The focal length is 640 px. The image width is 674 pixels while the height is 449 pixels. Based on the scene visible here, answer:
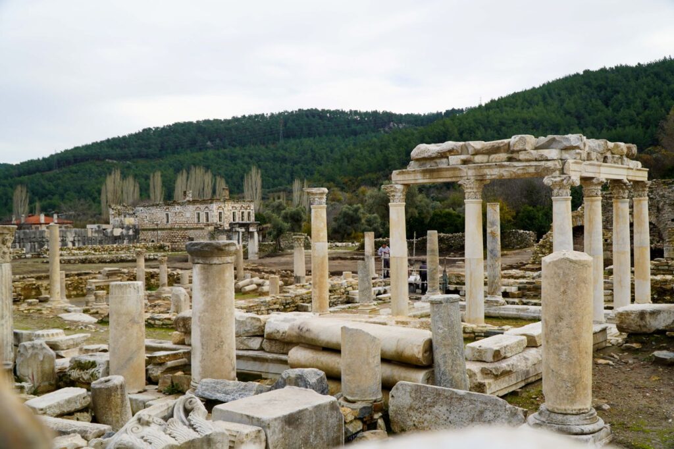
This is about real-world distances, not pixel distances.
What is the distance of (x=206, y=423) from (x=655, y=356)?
784 cm

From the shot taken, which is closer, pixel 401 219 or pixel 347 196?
pixel 401 219

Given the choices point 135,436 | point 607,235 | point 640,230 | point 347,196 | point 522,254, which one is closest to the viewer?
point 135,436

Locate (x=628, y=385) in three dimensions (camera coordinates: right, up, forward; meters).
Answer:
(4.39, -2.42, 9.63)

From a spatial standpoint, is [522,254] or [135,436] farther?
[522,254]

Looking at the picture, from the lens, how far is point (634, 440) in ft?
24.2

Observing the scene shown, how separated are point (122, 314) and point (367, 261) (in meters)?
11.1

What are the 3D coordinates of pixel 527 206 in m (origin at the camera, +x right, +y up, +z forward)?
(12.76, 1.21, 42.91)

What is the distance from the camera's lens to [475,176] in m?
13.9

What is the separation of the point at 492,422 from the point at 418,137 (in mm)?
71316

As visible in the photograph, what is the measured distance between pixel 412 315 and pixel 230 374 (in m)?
8.49

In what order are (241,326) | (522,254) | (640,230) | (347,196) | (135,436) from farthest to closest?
(347,196) > (522,254) > (640,230) > (241,326) > (135,436)

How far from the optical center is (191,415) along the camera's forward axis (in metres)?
6.85

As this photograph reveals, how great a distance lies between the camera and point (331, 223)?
5544 centimetres

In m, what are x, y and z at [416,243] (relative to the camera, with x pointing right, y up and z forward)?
(5.24, -1.28, 42.34)

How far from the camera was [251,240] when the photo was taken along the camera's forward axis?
152 feet

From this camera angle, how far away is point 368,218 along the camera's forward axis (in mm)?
49562

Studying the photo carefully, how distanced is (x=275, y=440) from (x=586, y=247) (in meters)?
10.4

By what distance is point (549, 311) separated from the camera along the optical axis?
695 centimetres

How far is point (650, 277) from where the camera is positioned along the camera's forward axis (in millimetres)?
17453

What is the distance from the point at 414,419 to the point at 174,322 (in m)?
5.67

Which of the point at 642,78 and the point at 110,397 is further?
the point at 642,78

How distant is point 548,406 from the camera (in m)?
6.81
